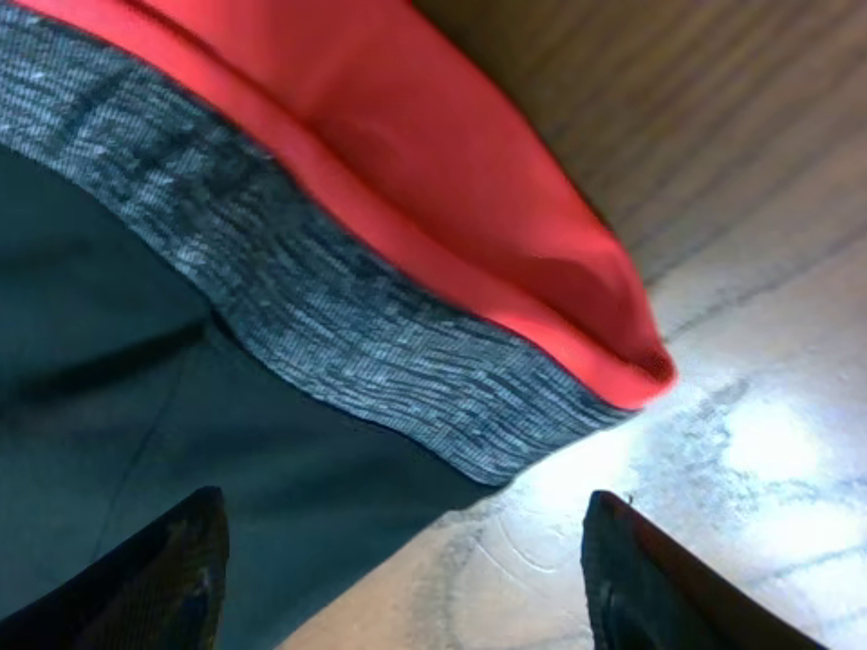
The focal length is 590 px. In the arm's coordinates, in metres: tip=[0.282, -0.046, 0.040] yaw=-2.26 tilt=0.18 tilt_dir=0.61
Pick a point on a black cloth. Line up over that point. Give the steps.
Black cloth: pixel (53, 396)
Where the gripper would land: (438, 414)
Gap right in the picture ≈ -0.111 m
Gap up in the picture ≈ -0.013 m, ignoring height (the point only appears above the landing spot because of the viewpoint)
Picture right, in the arm's axes = (cos(yaw), sin(yaw)) = (cos(-2.26), sin(-2.26)) = (-0.636, -0.772)
Picture up, in the arm's axes = (-sin(yaw), cos(yaw)) = (0.772, -0.636)
Move = gap right * picture right + gap up * picture up = -0.111 * (-0.636, -0.772) + (-0.013) * (0.772, -0.636) = (0.061, 0.094) m
Goal = tip + move = (0.282, -0.046) + (0.061, 0.094) = (0.343, 0.048) m
Distance to move = sqrt(0.061^2 + 0.094^2) = 0.112 m
Lined up to begin with (within 0.02 m)? 0.112 >= 0.02, so no
